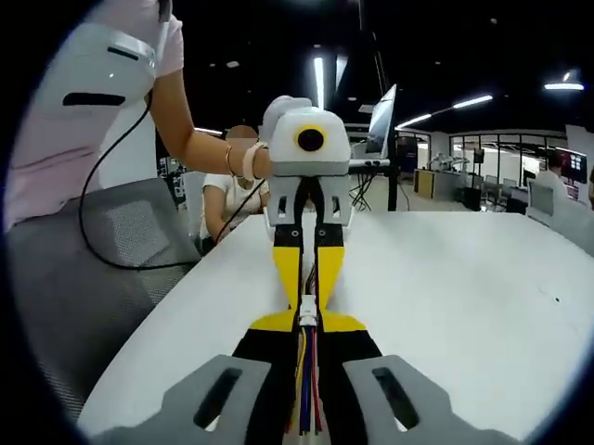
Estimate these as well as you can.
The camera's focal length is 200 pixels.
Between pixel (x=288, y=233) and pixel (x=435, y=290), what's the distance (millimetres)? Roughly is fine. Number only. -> 203
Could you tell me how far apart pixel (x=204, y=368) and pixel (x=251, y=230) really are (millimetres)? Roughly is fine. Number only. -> 418
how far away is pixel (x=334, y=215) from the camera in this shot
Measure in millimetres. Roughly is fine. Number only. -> 168
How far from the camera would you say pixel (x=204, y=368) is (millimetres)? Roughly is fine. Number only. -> 48
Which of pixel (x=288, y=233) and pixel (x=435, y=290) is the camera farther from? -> pixel (x=435, y=290)
